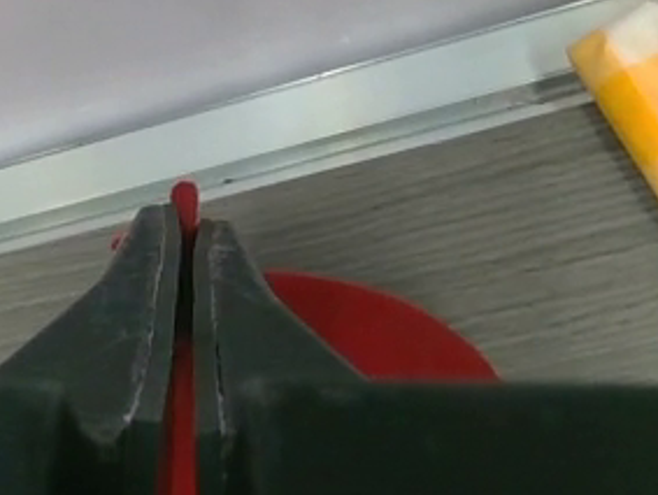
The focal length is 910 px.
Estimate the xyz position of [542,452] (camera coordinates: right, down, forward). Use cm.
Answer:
(0.8, 0.7, 3.6)

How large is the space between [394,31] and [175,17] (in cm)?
7.9

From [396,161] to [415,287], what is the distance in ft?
0.13

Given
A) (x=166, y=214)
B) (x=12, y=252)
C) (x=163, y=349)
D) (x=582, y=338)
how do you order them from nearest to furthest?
1. (x=163, y=349)
2. (x=166, y=214)
3. (x=582, y=338)
4. (x=12, y=252)

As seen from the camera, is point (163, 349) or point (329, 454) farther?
point (163, 349)

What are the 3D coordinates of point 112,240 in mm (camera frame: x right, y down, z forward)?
(-75, -2, 312)

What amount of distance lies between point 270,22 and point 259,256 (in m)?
0.08

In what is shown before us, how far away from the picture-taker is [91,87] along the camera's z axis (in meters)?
0.29

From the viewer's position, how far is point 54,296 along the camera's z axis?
31.3 cm

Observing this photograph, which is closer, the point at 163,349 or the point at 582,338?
the point at 163,349

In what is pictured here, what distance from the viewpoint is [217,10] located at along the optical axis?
10.04 inches

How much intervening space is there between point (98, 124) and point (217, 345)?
246 millimetres

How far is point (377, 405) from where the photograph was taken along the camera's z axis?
36 mm

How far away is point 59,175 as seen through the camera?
0.32 meters

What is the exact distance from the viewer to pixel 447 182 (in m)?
0.30

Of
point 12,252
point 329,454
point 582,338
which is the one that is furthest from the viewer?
point 12,252

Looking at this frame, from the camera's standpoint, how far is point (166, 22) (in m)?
0.25

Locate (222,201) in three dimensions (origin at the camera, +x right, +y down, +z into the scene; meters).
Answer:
(-0.037, -0.016, 0.308)

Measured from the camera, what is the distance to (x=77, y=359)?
0.09 metres

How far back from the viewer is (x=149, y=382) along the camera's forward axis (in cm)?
8.1

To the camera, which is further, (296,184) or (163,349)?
(296,184)

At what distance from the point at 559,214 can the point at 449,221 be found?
0.106 ft

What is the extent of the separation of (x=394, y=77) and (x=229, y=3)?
74 mm
